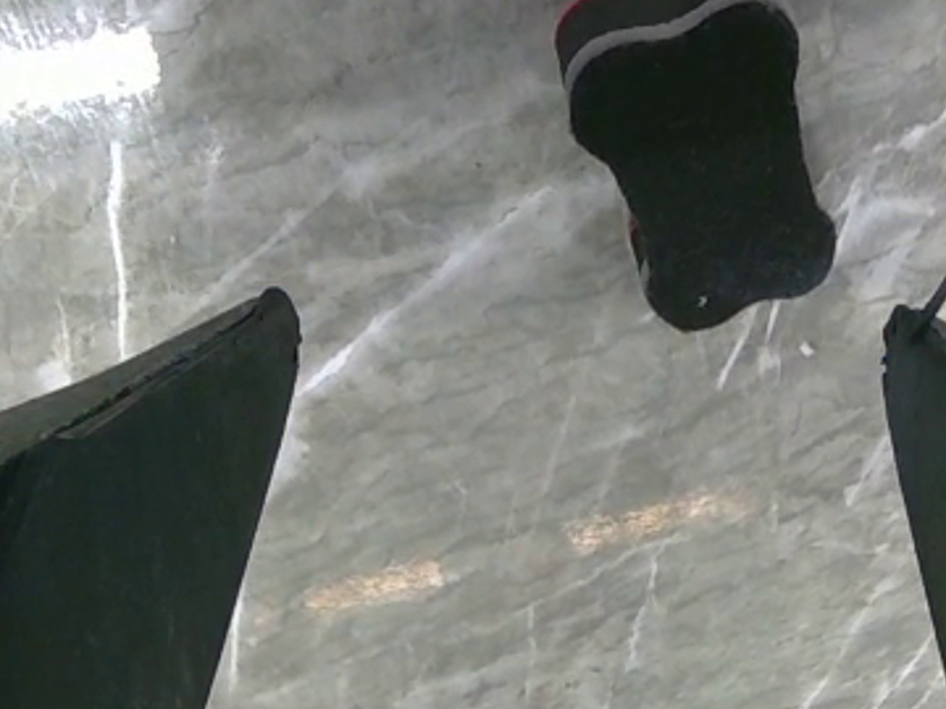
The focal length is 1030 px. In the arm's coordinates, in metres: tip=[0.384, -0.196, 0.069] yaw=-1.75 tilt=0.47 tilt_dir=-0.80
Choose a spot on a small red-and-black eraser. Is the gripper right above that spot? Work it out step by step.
Small red-and-black eraser: pixel (692, 132)
Going straight down, the gripper lands at: (515, 156)
Error right in the picture ≈ 0.026 m
Error up in the picture ≈ 0.014 m
Picture right, in the arm's axes = (cos(yaw), sin(yaw)) = (cos(-1.75), sin(-1.75)) = (-0.178, -0.984)
Picture up, in the arm's axes = (-sin(yaw), cos(yaw)) = (0.984, -0.178)
Move = error right × picture right + error up × picture up = 0.026 × (-0.178, -0.984) + 0.014 × (0.984, -0.178) = (0.009, -0.028) m
New position = tip + move = (0.384, -0.196) + (0.009, -0.028) = (0.393, -0.224) m
Distance to move = √(0.009² + (-0.028)²) = 0.029 m
Lined up (within 0.02 m)? 0.029 ≥ 0.02, so no
